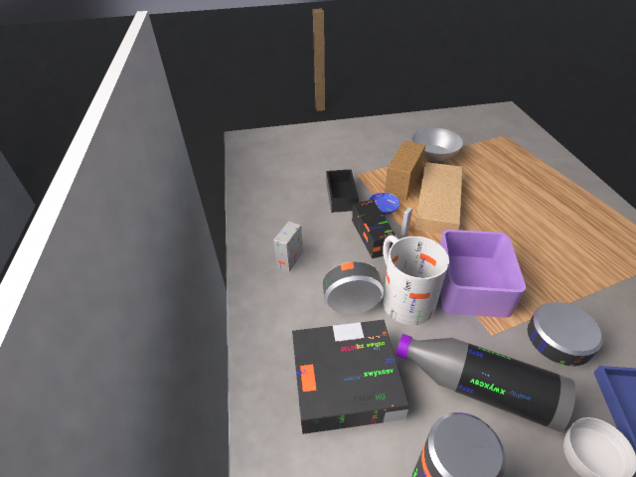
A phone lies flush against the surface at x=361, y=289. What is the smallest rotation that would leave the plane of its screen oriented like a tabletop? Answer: around 90°
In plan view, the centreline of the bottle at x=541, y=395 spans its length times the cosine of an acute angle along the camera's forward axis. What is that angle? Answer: around 64°
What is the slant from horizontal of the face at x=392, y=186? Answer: around 90°
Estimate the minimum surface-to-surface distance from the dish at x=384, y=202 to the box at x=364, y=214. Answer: around 0.7cm
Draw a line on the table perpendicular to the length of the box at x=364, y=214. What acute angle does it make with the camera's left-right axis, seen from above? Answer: around 15°
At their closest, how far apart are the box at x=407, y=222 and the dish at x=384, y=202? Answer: around 4.1cm
